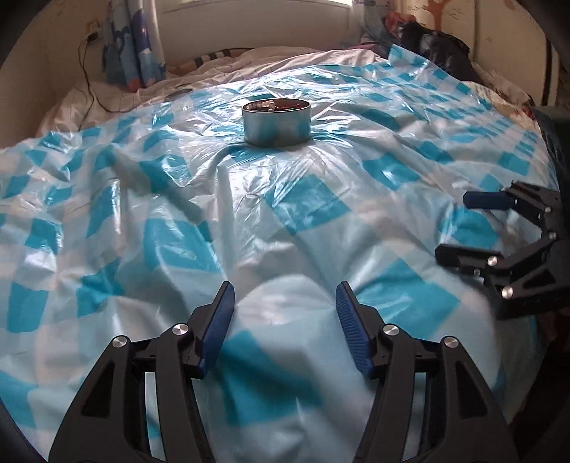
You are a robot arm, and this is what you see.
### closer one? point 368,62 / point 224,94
point 224,94

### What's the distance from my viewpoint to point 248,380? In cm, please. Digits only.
8.5

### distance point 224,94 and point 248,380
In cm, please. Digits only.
61.4

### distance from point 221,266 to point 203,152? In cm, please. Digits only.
15.9

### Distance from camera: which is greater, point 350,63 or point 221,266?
point 350,63

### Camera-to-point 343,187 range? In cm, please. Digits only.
19.6

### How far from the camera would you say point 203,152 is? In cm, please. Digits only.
23.6

